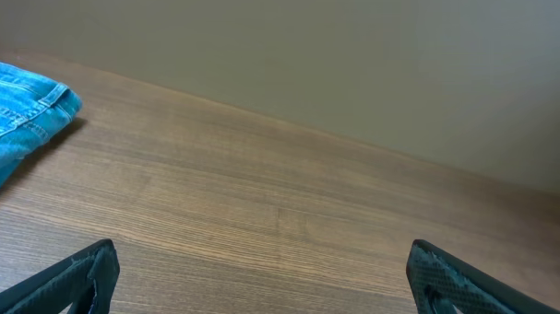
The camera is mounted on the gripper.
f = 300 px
sideways alignment to the denim:
26.1 centimetres left
gripper advance to level with the denim:
23.6 centimetres
